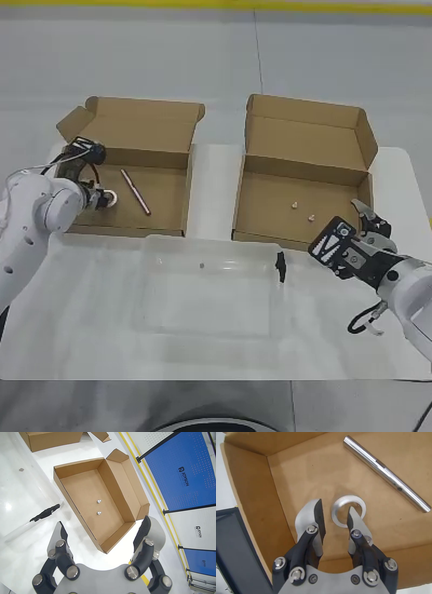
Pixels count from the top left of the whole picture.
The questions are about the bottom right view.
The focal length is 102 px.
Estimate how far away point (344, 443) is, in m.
0.140
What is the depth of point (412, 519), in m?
0.151
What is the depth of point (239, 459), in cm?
11.6
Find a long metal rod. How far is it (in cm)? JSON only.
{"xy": [387, 473], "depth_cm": 13.8}
